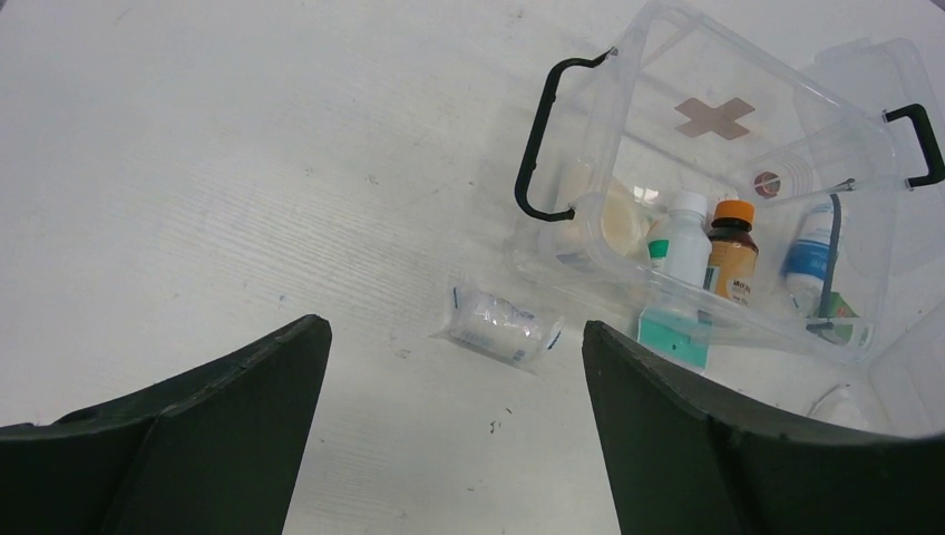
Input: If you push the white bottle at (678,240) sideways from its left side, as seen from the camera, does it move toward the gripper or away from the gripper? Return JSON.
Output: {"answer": "away from the gripper"}
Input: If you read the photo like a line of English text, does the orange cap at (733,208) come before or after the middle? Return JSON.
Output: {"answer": "after"}
